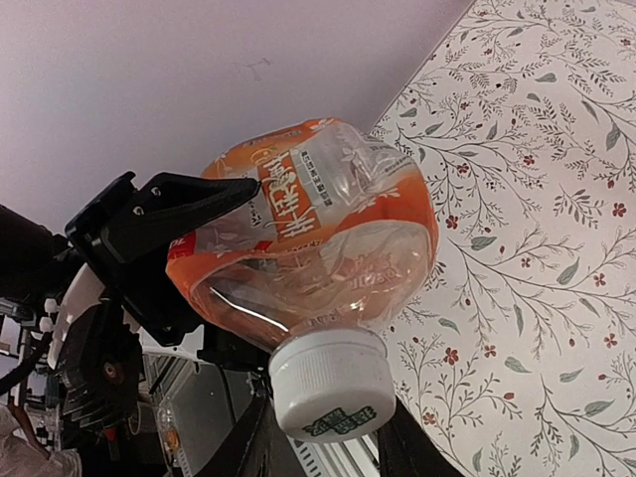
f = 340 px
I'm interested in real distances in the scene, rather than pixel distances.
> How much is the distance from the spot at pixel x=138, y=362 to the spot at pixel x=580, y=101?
~0.51 metres
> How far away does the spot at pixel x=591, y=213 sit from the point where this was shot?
Approximately 0.28 metres.
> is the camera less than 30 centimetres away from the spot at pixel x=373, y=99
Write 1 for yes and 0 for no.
0
